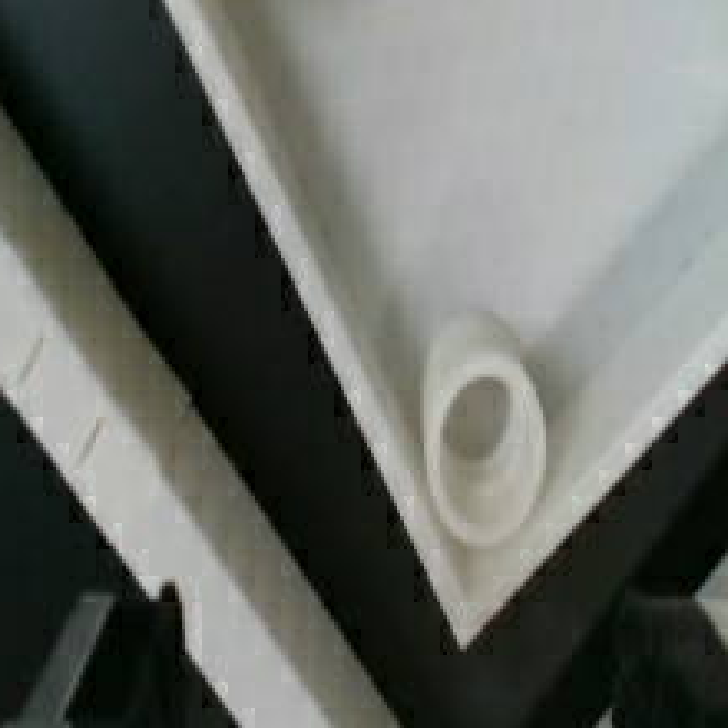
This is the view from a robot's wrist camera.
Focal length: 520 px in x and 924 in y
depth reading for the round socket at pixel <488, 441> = 16.8cm
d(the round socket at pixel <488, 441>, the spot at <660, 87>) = 7.6cm
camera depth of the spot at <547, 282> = 16.1cm
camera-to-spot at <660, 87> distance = 15.0cm
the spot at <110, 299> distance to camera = 15.9cm
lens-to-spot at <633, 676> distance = 8.1cm
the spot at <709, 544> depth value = 17.4cm
